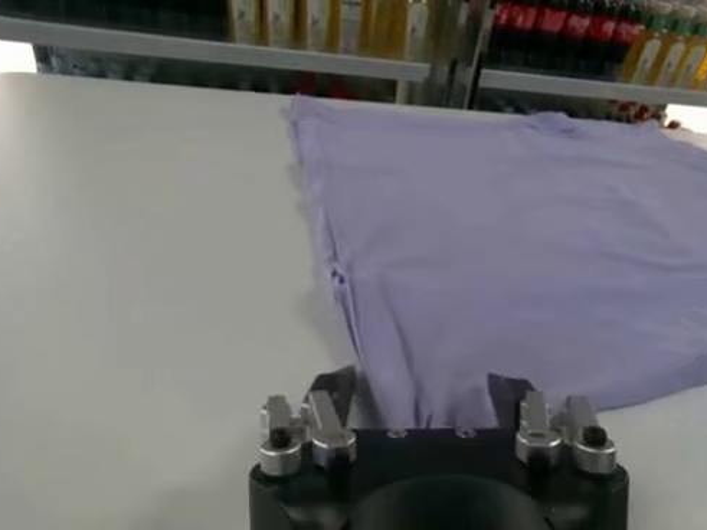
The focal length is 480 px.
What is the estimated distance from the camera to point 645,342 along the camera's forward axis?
0.28 metres

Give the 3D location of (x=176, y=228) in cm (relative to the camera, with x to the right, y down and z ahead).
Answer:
(-11.7, -2.4, 32.8)

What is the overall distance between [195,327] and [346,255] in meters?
0.11

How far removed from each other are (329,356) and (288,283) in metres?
0.06

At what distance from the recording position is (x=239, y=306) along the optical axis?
0.911 feet

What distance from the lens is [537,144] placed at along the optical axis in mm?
502

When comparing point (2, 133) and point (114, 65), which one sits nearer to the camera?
point (2, 133)

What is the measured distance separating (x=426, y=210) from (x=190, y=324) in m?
0.18

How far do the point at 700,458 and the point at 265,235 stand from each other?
285mm

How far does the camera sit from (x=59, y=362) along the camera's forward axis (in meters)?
0.23

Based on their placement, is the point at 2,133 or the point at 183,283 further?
the point at 2,133

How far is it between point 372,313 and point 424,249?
65mm

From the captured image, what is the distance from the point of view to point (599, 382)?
0.849 ft

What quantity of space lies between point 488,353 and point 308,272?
0.12 metres

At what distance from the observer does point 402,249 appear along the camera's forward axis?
316mm

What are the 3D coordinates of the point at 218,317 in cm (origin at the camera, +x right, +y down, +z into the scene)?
(-7.4, 2.9, 26.8)

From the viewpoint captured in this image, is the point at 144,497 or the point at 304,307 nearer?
the point at 144,497

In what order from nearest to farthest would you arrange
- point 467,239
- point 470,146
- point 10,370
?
point 10,370, point 467,239, point 470,146

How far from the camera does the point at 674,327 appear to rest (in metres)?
0.29

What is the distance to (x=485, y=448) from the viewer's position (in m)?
0.17

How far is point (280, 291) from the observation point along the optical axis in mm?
290

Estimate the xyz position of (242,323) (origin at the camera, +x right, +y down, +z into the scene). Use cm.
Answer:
(-6.0, 3.2, 26.7)

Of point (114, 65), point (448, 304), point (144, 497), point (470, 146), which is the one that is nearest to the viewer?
point (144, 497)
